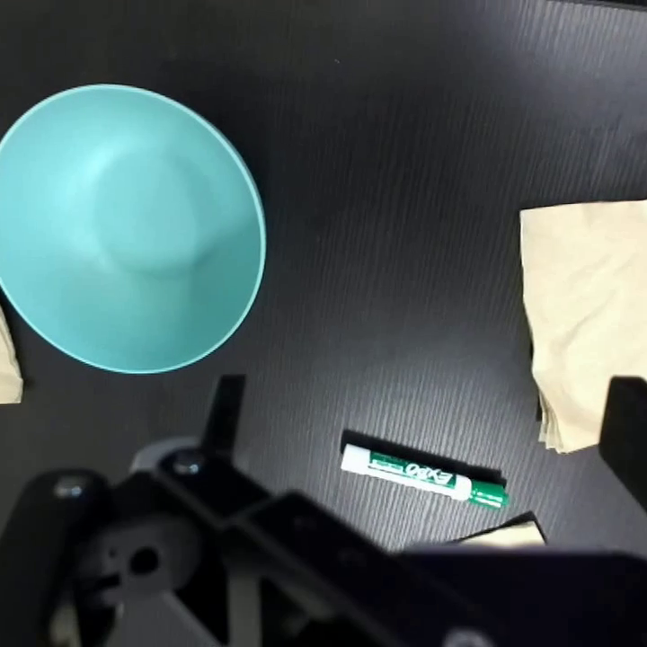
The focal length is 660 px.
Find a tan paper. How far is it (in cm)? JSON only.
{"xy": [612, 252], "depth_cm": 41.2}
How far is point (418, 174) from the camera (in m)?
0.415
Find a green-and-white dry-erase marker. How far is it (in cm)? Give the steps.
Location: (364, 461)
Opposite edges: (342, 456), (507, 499)
Span in pixels = √((507 - 342)² + (499 - 456)²) = 171 px
True span ≈ 12.4 cm
Distance from the camera = focal length × true span / span in pixels = 660 × 12.4 / 171 = 47.9 cm
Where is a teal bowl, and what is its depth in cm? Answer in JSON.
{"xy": [125, 232], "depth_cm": 46.1}
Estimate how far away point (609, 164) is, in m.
0.395
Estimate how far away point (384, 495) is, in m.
0.499
